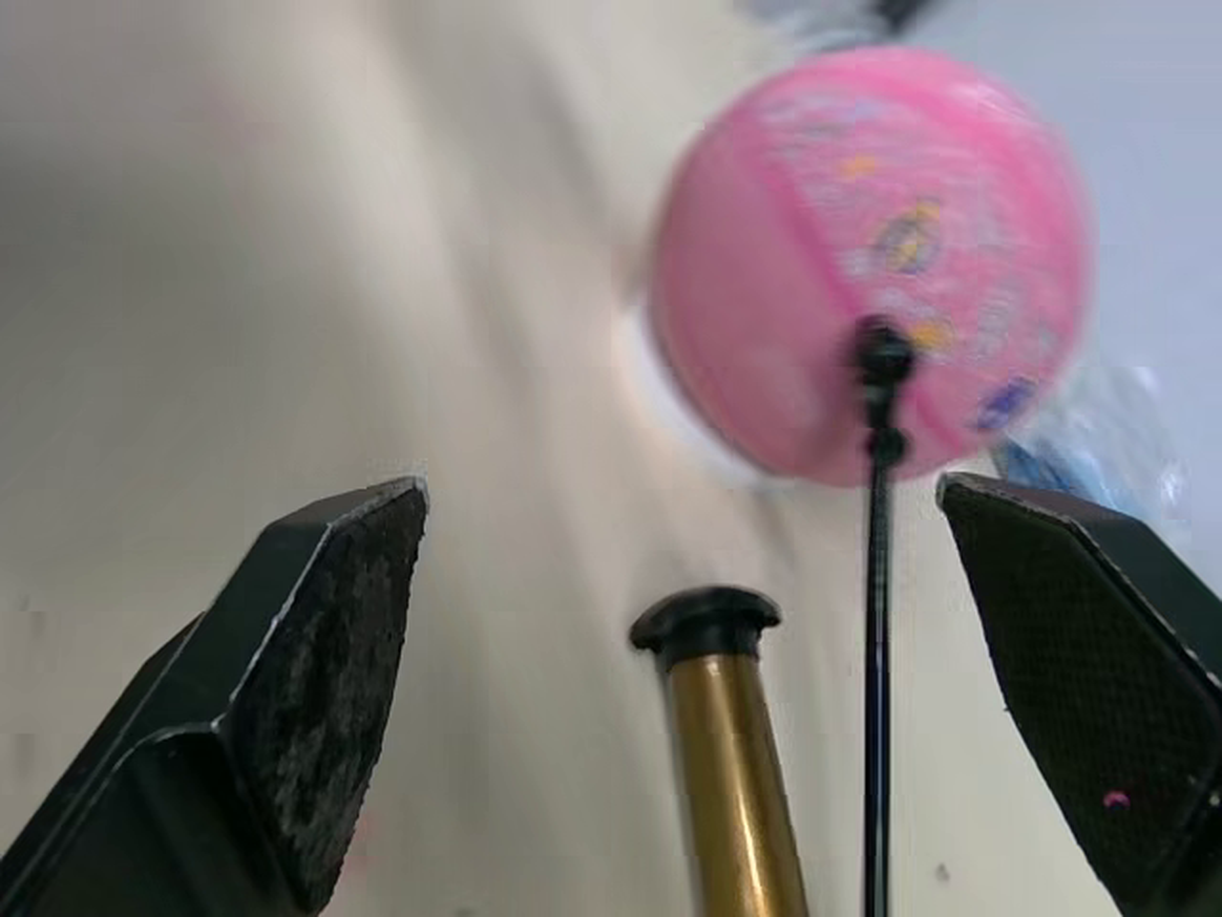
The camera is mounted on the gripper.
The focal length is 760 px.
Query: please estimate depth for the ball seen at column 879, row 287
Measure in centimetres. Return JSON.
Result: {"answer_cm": 23.8}
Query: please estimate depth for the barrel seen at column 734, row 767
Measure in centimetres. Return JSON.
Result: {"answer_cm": 22.7}
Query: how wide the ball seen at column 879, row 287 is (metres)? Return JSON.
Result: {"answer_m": 0.154}
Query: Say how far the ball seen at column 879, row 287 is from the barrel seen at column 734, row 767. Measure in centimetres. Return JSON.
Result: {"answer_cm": 15.5}
